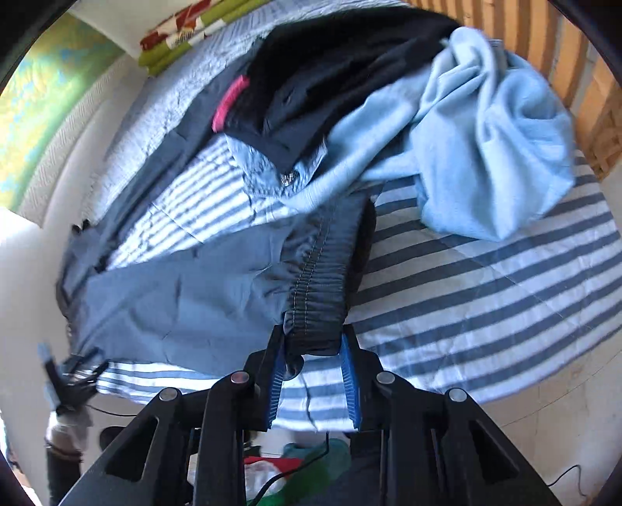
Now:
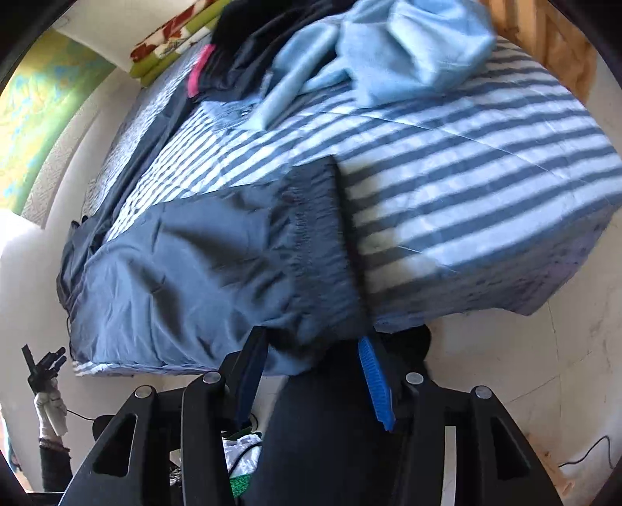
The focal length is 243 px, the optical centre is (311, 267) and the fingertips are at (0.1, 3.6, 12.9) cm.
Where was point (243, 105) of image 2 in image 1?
[282, 168]
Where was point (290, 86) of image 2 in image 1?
[347, 172]
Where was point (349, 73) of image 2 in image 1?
[419, 177]
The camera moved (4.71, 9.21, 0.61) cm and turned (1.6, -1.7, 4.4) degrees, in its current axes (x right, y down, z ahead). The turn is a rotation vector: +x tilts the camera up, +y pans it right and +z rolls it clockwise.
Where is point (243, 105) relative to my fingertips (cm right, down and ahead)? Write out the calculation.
In image 1: (282, 168)
Lens distortion: too large to triangulate
Estimated depth ~ 22.4 cm
Right of the camera ~ -7.9 cm
Down from the camera ~ -18.6 cm
From the fingertips = (right, down, depth) - fingertips = (-7.9, -18.6, 22.4) - (0.1, 3.6, 12.9) = (-8.0, -22.2, 9.5) cm
Would closing now pinch that exact spot? no
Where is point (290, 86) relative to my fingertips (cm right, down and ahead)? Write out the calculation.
In image 1: (347, 172)
Lens distortion: too large to triangulate
Estimated depth ~ 17.0 cm
Right of the camera ~ -1.9 cm
Down from the camera ~ -16.1 cm
From the fingertips = (right, down, depth) - fingertips = (-1.9, -16.1, 17.0) - (0.1, 3.6, 12.9) = (-2.0, -19.7, 4.1) cm
Would closing now pinch that exact spot? no
